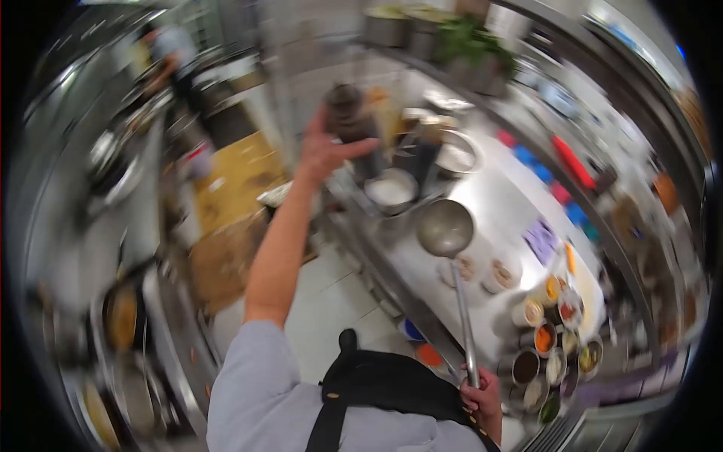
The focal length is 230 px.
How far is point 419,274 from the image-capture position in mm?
689

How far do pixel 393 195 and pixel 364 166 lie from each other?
0.773 ft

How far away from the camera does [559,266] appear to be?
722mm

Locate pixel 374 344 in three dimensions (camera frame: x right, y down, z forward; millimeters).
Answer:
(69, 761, 1278)

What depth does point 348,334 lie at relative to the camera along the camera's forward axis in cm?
128.1

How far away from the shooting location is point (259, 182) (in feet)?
5.826

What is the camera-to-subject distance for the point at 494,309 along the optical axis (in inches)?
25.74

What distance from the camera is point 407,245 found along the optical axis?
2.484 ft

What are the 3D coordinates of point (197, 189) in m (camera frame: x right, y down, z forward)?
(-1.450, -0.264, 1.656)

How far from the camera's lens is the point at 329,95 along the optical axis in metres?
0.253

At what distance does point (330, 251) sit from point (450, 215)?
1.132 meters

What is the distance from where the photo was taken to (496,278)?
667mm

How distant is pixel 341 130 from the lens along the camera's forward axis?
0.889ft

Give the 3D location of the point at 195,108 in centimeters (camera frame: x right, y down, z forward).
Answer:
(-185.1, -123.6, 186.8)
